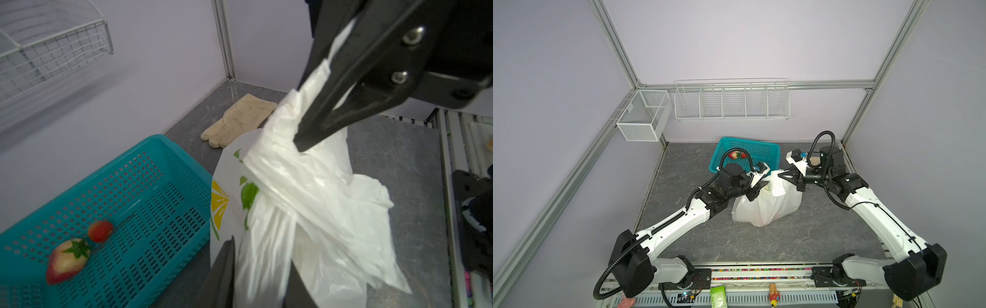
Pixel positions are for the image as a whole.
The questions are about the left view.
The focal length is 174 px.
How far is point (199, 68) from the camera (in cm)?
65.1
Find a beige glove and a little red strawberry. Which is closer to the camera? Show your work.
Beige glove: at (240, 120), depth ≈ 55.1 cm
Little red strawberry: at (100, 231), depth ≈ 34.5 cm
Comparison: 34.5 < 55.1
Closer to the camera: little red strawberry
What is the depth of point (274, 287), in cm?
6.2
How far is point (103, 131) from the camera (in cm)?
44.5
